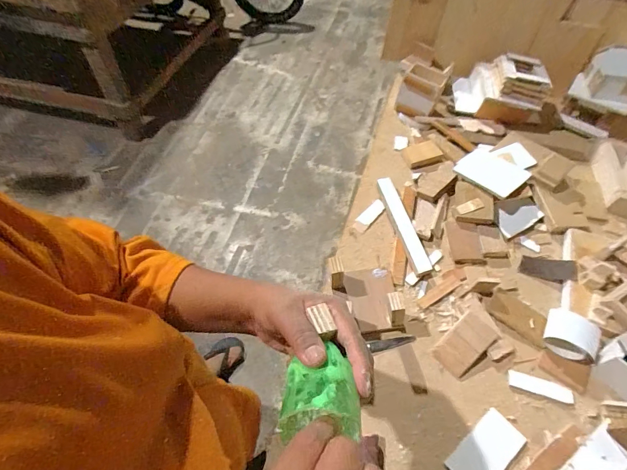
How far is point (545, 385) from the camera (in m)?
0.497
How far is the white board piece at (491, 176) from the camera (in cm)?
65.8
